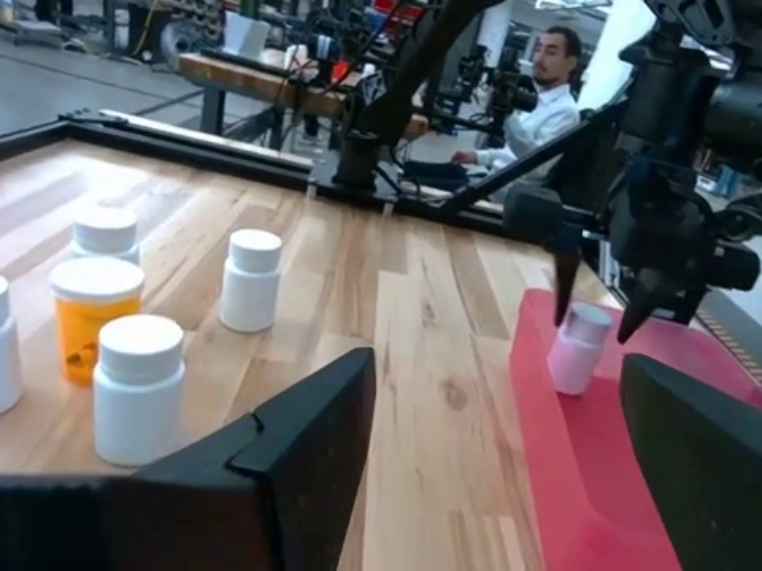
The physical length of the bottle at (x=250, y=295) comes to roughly three inches.
